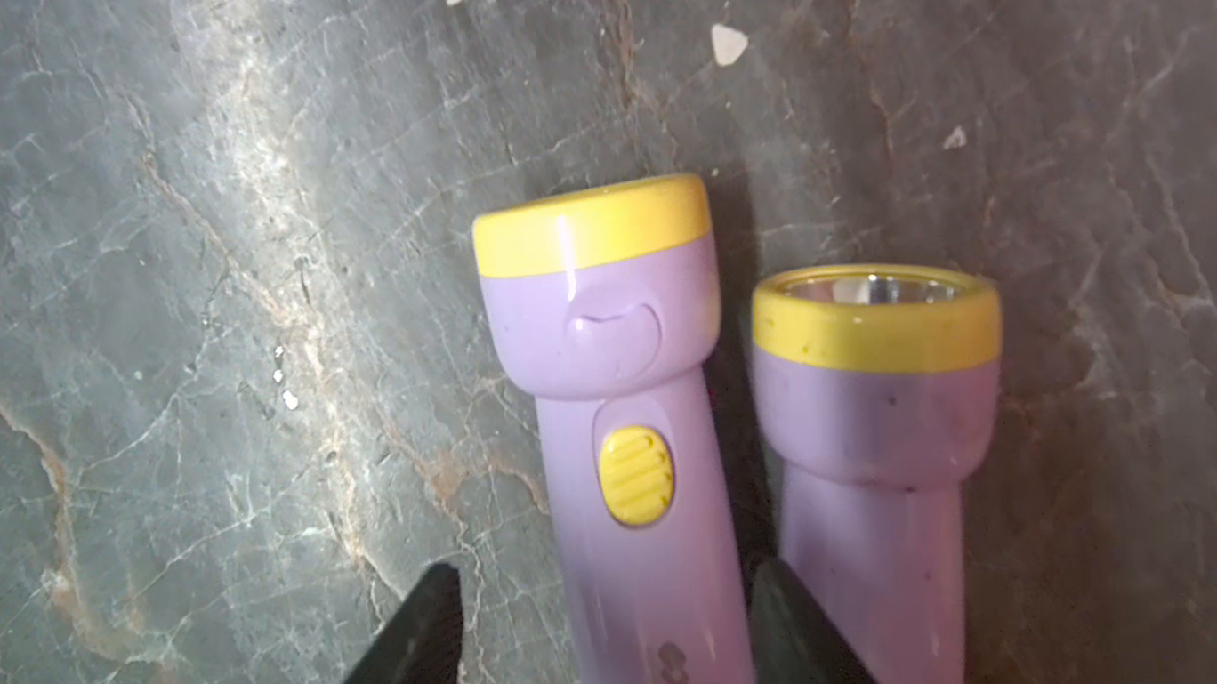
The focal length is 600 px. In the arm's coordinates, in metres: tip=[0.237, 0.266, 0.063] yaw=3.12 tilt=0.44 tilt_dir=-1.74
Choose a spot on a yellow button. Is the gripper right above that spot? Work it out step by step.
Yellow button: at (623, 446)
Going straight down, the gripper lands at: (596, 563)
Error right in the picture ≈ 0.004 m
Error up in the picture ≈ 0.021 m
Picture right, in the arm's axes = (cos(yaw), sin(yaw)) = (cos(3.12), sin(3.12)) = (-1.000, 0.022)
Picture up, in the arm's axes = (-sin(yaw), cos(yaw)) = (-0.022, -1.000)
Move = error right · picture right + error up · picture up = 0.004 · (-1.000, 0.022) + 0.021 · (-0.022, -1.000) = (-0.004, -0.021) m
New position = tip + move = (0.237, 0.266) + (-0.004, -0.021) = (0.233, 0.245) m
Length of the move = √((-0.004)² + (-0.021)²) = 0.021 m
Lined up (within 0.02 m)? 0.021 ≥ 0.02, so no
